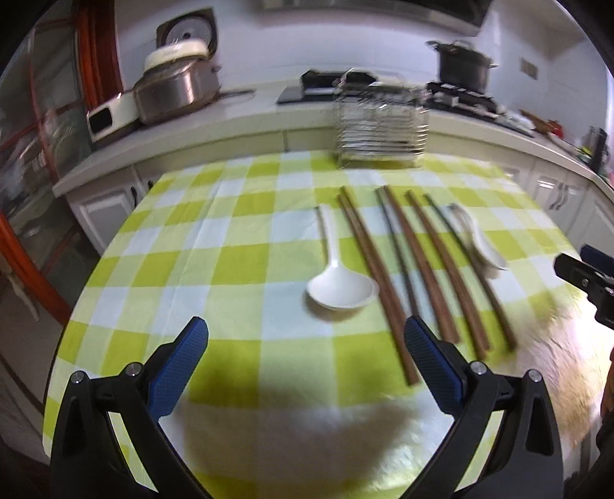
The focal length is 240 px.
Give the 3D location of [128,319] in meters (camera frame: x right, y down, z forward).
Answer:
(-0.188, 0.071, 0.191)

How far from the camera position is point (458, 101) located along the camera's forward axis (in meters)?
0.511

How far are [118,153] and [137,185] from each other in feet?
0.350

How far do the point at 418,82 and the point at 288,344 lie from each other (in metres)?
1.141

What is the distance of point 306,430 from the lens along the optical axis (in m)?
0.126

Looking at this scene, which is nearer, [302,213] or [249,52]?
[302,213]

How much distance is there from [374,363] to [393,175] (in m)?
0.311

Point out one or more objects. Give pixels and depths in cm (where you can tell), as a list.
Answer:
- long-handled white ladle [340,286]: 20.4 cm
- wire utensil rack [382,127]
- wooden chopsticks [401,261]: 22.7 cm
- table [161,246]: 27.3 cm

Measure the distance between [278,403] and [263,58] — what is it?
1067 millimetres

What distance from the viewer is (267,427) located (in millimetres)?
129

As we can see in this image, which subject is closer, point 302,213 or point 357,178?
point 302,213

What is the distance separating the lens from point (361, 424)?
0.415ft

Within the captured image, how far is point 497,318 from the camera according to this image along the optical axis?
0.545 feet

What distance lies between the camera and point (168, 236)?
28.6 cm

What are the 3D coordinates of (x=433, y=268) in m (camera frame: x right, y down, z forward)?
(0.130, 0.016, 0.218)

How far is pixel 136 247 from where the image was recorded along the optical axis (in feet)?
0.902

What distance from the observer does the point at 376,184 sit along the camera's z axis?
347 millimetres

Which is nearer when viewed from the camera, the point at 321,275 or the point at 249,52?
the point at 321,275
